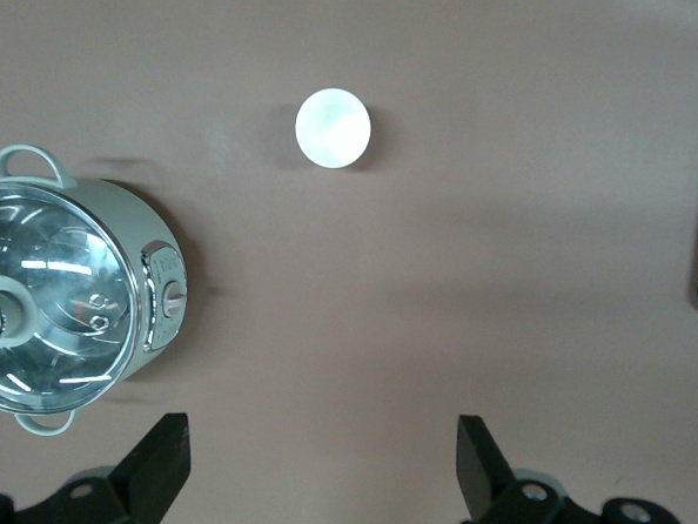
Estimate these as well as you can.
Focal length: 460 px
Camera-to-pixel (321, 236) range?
~56.7 cm
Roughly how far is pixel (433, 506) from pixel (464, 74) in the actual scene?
~56.5 cm
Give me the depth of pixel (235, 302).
~58.7 cm
